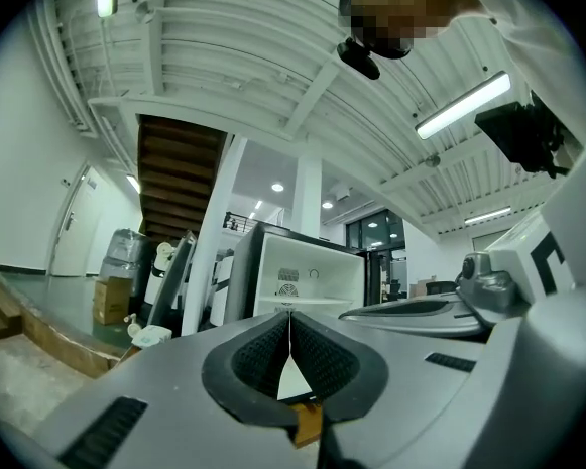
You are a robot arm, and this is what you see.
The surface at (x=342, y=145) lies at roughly 2.72m from the camera.
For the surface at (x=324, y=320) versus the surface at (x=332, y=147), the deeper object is the surface at (x=332, y=147).
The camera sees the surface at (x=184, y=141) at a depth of 2.41m.
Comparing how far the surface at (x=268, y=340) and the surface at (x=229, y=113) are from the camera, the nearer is the surface at (x=268, y=340).
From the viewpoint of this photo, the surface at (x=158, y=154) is 2.39m away.
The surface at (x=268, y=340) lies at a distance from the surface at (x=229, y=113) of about 2.96m.
